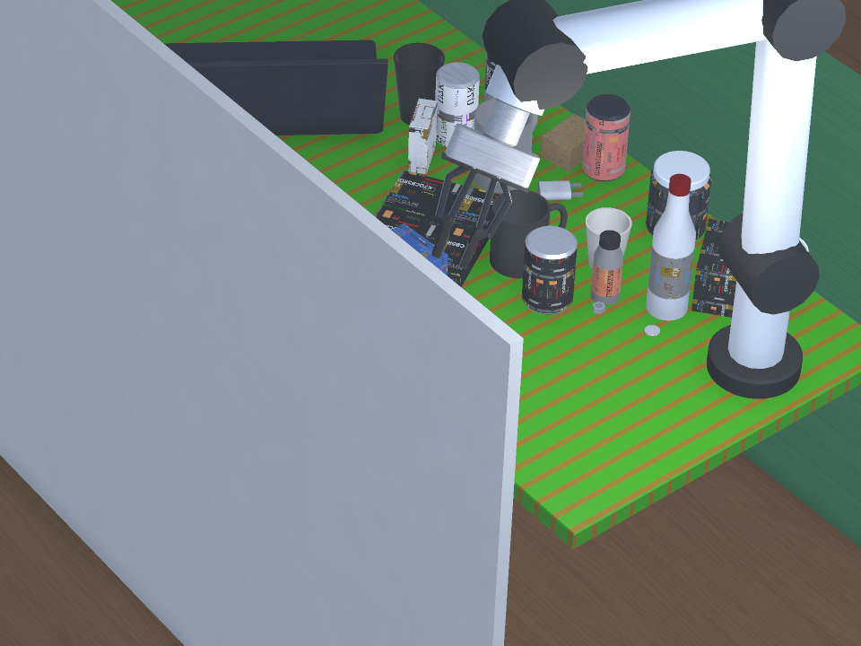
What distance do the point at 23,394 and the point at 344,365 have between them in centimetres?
111.8

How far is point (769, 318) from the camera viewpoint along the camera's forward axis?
3736 millimetres

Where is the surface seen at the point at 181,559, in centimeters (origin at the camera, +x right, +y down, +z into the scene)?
(-39.2, 37.2, 431.3)

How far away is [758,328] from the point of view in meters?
3.749

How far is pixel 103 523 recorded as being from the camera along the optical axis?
451.6cm

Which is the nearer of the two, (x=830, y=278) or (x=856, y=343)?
(x=856, y=343)

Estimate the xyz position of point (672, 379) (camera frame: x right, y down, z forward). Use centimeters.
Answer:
(33.8, 7.8, 382.8)

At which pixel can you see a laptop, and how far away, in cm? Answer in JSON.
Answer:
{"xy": [298, 83], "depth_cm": 408.1}

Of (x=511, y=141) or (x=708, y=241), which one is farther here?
(x=708, y=241)

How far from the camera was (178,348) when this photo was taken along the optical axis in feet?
13.128

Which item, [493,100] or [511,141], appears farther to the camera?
[493,100]

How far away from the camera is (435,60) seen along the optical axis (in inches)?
166.77

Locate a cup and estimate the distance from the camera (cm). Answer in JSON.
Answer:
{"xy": [416, 75], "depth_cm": 418.0}

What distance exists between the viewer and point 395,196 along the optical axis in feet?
13.391

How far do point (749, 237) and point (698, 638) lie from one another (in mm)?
1042

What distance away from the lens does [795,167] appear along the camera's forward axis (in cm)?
357.0

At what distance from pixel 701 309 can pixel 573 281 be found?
191mm

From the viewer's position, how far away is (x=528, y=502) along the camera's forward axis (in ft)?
11.986

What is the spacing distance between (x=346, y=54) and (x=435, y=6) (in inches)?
27.27
